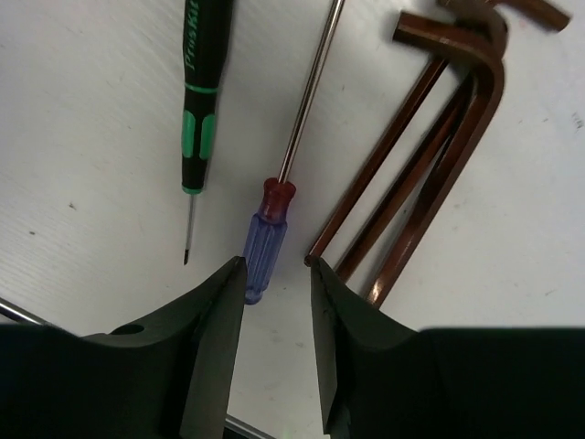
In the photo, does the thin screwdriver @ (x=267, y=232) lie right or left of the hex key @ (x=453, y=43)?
Left.
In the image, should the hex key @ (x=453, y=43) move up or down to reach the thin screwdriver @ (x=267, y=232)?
Down.
